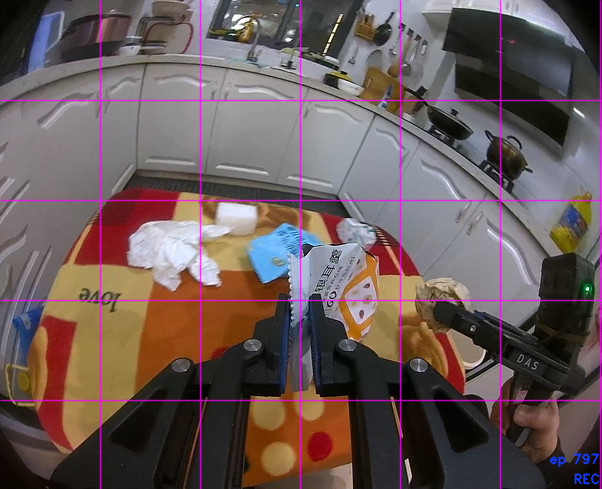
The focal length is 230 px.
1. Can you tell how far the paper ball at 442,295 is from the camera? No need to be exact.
6 inches
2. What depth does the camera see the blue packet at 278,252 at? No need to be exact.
11 inches
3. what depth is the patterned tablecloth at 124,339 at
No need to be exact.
7 inches
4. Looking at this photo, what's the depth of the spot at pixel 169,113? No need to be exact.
38 inches
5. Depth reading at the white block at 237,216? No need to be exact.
12 inches
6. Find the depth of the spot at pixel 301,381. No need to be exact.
4 inches
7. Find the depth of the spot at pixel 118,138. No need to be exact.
29 inches
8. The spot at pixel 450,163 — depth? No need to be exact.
31 inches
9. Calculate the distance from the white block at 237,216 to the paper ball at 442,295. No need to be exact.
10 inches
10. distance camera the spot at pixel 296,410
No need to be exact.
7 inches
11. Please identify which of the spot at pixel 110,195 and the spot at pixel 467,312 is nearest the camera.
the spot at pixel 467,312
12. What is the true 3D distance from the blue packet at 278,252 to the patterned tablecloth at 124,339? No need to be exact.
8 inches
